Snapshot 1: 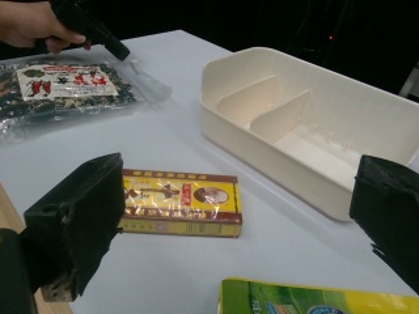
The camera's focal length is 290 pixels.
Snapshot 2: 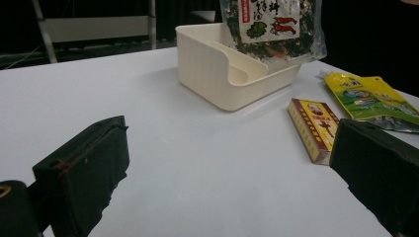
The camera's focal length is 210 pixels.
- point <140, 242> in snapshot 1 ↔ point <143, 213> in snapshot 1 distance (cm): 2.7
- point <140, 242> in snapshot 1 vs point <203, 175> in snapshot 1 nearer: point <140, 242> in snapshot 1
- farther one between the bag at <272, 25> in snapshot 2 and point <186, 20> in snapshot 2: point <186, 20> in snapshot 2
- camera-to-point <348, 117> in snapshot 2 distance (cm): 36.6
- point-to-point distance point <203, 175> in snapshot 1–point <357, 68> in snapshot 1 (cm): 216.1
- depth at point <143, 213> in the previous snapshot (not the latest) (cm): 24.3
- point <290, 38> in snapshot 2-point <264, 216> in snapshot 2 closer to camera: point <264, 216> in snapshot 2
